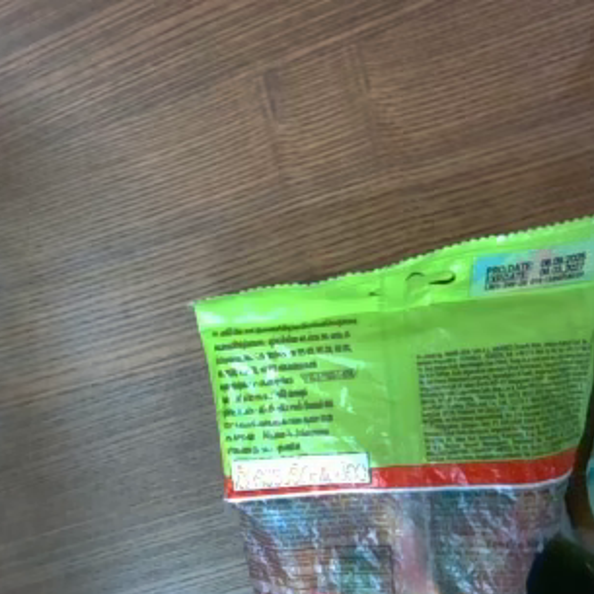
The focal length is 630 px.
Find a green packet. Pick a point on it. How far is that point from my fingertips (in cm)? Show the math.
Where the fingertips would meet: pixel (211, 576), depth ≈ 9.5 cm
Green packet: pixel (400, 371), depth ≈ 21.9 cm
Forward = object depth − fingertip depth = 21.9 − 9.5 = 12.4 cm
Right of the fingertips ≈ 6.4 cm
Down from the fingertips ≈ -2.7 cm
Total distance = √(forward² + right² + down²) = √(12.4² + 6.4² + (-2.7)²) = 14.2 cm
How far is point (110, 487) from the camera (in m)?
0.268
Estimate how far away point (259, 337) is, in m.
0.226
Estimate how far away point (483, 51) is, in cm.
22.8
